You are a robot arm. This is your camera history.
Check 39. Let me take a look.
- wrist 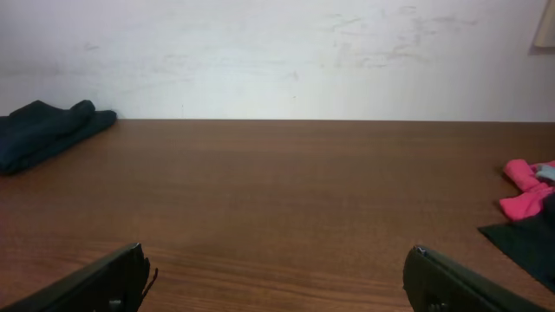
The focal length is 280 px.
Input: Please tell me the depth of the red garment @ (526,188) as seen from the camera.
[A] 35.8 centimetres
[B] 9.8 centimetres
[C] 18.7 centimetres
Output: [A] 35.8 centimetres
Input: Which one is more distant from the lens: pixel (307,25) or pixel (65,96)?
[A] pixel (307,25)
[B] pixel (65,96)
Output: [B] pixel (65,96)
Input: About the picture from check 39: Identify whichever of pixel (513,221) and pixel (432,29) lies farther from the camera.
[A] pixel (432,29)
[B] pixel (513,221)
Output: [A] pixel (432,29)
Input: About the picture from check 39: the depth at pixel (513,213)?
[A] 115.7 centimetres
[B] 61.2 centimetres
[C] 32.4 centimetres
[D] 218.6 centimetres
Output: [C] 32.4 centimetres
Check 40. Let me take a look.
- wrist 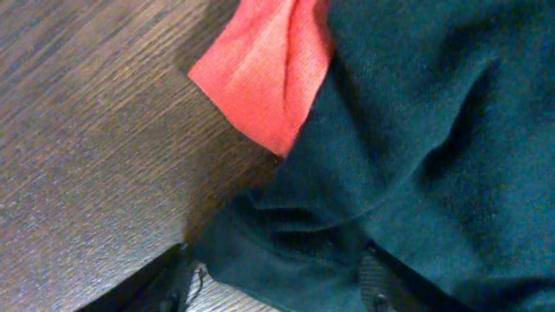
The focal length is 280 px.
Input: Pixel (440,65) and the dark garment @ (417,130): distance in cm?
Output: 1.7 centimetres
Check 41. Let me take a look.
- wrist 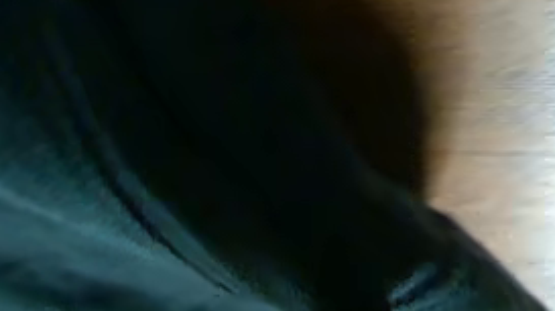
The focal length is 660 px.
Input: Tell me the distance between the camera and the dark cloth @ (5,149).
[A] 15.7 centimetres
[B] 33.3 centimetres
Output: [A] 15.7 centimetres
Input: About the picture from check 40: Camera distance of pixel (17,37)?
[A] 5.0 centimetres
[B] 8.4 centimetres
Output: [B] 8.4 centimetres
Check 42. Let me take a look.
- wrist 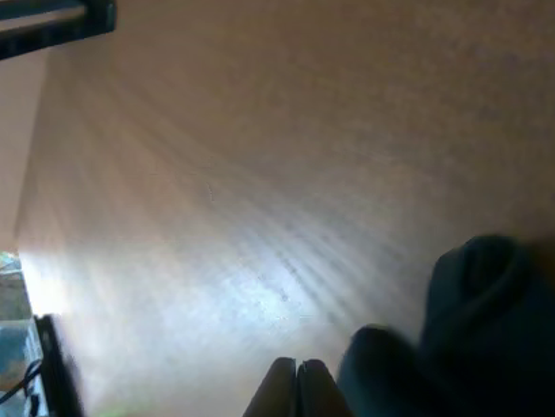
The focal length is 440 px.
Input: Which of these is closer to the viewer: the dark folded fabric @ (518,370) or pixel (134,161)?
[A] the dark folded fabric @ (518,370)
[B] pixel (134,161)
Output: [A] the dark folded fabric @ (518,370)
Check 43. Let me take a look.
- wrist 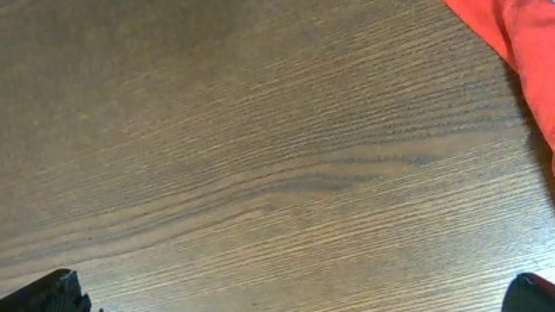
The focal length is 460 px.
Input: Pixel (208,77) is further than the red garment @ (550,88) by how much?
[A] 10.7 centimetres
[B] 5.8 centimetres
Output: [B] 5.8 centimetres
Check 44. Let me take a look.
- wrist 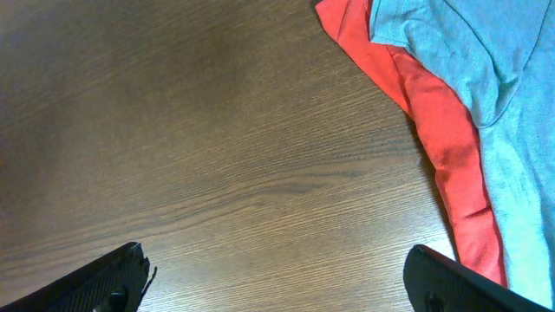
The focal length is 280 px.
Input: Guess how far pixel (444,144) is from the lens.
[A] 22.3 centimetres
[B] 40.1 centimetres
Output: [A] 22.3 centimetres
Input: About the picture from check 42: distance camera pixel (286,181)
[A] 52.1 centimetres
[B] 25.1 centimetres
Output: [B] 25.1 centimetres
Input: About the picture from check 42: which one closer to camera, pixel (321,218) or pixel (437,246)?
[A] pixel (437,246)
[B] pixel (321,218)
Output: [A] pixel (437,246)
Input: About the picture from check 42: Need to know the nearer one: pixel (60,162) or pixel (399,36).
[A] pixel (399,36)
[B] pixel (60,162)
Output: [A] pixel (399,36)
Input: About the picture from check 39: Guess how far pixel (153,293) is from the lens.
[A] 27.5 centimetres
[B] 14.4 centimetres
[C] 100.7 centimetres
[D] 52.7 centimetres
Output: [A] 27.5 centimetres
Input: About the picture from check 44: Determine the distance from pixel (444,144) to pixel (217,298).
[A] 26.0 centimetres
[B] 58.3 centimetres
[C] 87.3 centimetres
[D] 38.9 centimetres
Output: [A] 26.0 centimetres
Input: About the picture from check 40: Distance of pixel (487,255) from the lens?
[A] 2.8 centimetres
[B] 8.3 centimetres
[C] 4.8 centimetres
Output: [B] 8.3 centimetres
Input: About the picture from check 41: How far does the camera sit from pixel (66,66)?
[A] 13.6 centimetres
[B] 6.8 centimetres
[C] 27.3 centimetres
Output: [A] 13.6 centimetres
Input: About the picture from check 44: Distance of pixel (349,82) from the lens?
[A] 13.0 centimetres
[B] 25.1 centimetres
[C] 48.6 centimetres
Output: [B] 25.1 centimetres
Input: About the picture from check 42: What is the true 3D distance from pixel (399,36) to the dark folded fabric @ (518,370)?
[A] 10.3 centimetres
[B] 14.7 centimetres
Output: [B] 14.7 centimetres
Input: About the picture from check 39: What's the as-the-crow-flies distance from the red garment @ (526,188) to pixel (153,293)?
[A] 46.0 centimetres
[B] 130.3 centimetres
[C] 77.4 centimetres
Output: [A] 46.0 centimetres
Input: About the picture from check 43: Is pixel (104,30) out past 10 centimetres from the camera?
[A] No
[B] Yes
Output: [B] Yes
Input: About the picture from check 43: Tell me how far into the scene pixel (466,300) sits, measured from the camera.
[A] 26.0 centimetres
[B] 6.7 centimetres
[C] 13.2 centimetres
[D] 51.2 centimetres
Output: [A] 26.0 centimetres
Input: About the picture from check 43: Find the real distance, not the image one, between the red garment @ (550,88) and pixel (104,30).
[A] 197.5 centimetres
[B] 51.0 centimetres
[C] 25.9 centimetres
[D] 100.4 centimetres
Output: [C] 25.9 centimetres
